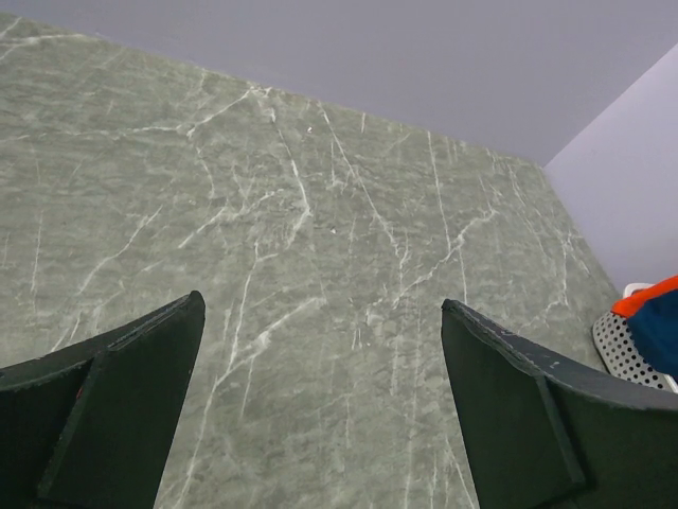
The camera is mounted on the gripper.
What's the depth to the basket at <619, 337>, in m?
0.611 m
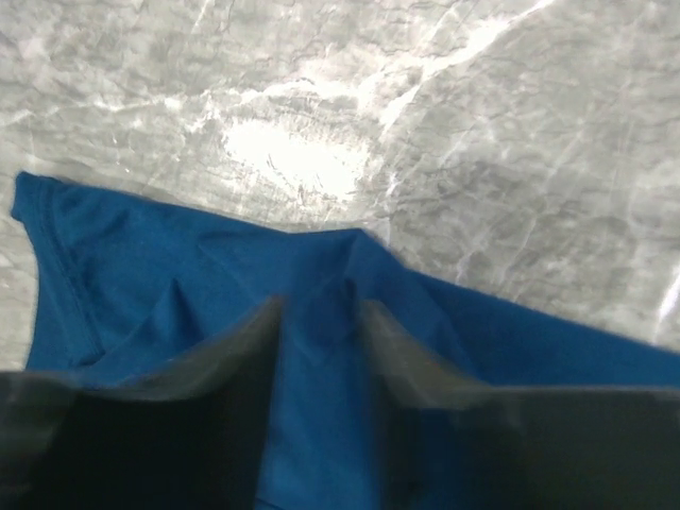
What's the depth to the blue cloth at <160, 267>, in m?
0.194 m
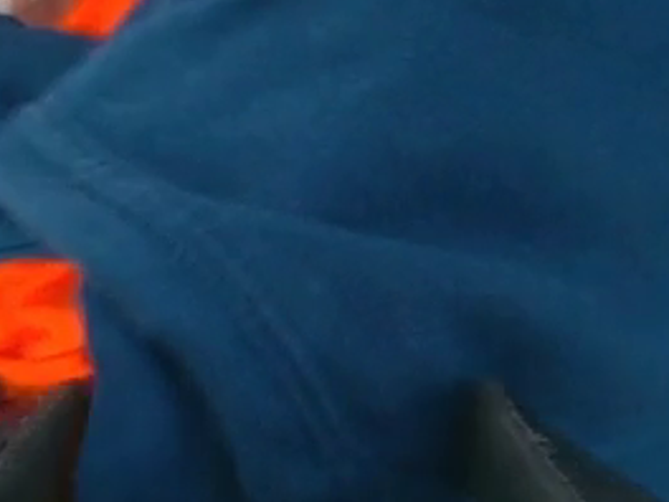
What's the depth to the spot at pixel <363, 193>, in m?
0.138 m
